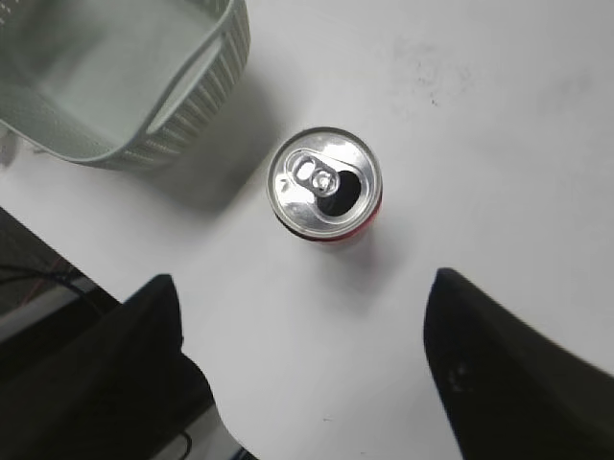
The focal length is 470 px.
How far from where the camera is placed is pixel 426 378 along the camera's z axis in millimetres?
331

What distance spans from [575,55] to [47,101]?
1.328 ft

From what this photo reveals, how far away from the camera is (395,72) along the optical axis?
36.9 centimetres

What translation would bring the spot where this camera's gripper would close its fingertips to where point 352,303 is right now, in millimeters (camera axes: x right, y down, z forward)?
(33, 41, 221)

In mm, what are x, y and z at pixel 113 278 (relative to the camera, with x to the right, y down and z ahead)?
(-148, 50, 359)

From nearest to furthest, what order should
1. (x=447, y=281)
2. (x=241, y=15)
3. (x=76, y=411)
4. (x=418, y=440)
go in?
1. (x=76, y=411)
2. (x=447, y=281)
3. (x=241, y=15)
4. (x=418, y=440)

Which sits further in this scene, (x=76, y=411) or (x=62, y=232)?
(x=62, y=232)

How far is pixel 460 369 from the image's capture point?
101 millimetres

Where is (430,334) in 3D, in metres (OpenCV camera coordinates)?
(0.030, 0.031, 0.118)

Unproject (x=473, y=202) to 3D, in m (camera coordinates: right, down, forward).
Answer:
(0.121, -0.007, 0.347)

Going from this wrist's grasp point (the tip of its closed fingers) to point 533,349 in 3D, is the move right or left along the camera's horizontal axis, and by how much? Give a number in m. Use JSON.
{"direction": "right", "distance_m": 0.041}

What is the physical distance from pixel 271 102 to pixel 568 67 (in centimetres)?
22.7

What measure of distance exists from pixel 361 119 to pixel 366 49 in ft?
0.191

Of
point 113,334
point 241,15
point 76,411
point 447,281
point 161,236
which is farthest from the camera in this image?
point 161,236

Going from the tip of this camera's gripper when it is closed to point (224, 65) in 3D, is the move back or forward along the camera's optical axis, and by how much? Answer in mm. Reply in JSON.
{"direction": "forward", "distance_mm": 152}

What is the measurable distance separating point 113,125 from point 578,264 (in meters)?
0.355

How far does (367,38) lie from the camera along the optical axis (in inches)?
14.78

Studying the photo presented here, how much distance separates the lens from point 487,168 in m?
0.350

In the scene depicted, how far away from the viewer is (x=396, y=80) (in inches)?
14.46

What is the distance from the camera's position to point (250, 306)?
0.348 meters

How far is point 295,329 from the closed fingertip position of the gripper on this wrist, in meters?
0.229

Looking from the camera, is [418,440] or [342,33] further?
[342,33]

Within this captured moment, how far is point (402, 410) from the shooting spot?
0.329 metres

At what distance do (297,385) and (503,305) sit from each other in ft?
0.512

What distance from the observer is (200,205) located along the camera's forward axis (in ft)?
1.190

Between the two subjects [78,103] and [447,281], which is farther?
[78,103]

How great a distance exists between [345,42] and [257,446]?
310 mm
